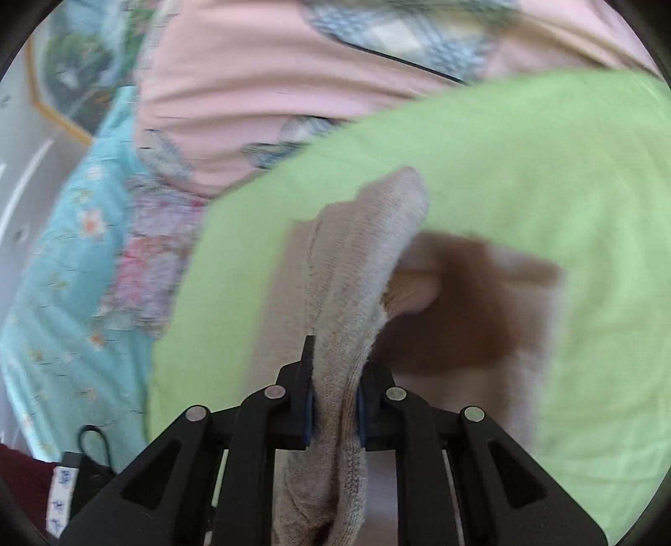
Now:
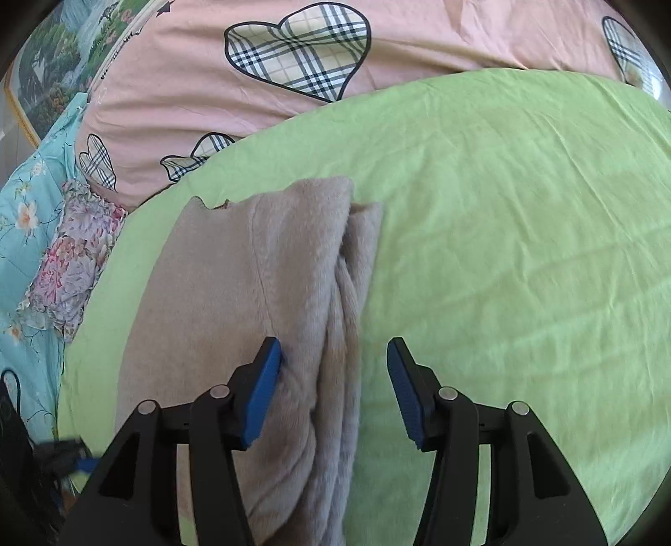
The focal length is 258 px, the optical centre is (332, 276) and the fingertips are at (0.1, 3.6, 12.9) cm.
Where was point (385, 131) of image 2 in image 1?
[547, 137]
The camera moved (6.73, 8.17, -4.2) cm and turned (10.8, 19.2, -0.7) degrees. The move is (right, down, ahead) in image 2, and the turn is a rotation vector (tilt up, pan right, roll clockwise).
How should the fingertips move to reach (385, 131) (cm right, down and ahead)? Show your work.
Match in image 1: (547, 137)
Lens distortion: too large to triangulate
Estimated depth ≈ 25.1 cm
Right of the camera ≈ 5.8 cm
Down from the camera ≈ -16.2 cm
Offset = (right, down, depth) − fingertips = (5.8, -16.2, 25.1) − (0.1, 3.6, 12.9) = (5.7, -19.8, 12.2) cm
Between the fingers? no
